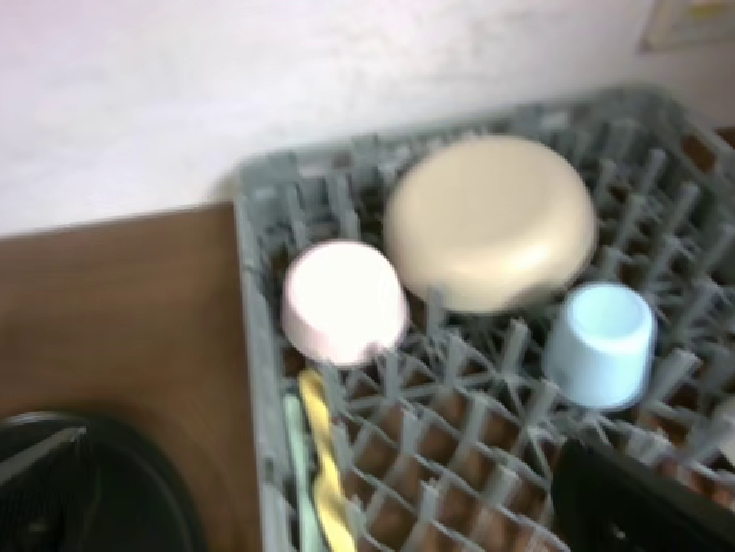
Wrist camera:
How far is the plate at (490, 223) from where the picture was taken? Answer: Around 45.4 centimetres
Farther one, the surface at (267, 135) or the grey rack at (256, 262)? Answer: The surface at (267, 135)
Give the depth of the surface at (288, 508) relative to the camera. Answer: Around 37.3 centimetres
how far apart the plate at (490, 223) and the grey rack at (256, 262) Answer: Around 22.1 centimetres
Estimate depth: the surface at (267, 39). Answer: Around 50.2 centimetres
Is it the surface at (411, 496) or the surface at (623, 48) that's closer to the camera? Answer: The surface at (411, 496)
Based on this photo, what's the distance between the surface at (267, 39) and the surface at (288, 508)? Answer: Around 44.1 centimetres
